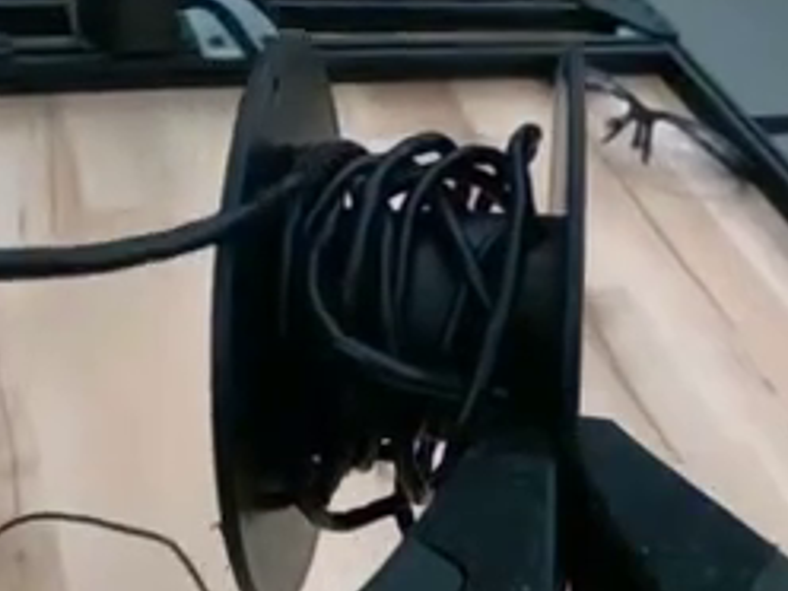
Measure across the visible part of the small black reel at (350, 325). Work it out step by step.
True size ≈ 4.0 cm
Edge pixels: (213, 322), (578, 332)
Size in the image = √((578 - 213)² + (332 - 322)²) = 365 px
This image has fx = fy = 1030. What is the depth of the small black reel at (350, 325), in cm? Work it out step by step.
Depth = focal length · true size / size in the image = 1030 · 4.0 / 365 = 11.3 cm
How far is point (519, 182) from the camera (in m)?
0.12
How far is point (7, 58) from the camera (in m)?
0.53
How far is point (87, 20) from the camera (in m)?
0.54
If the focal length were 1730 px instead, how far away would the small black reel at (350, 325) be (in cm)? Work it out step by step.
Depth = focal length · true size / size in the image = 1730 · 4.0 / 365 = 19.0 cm
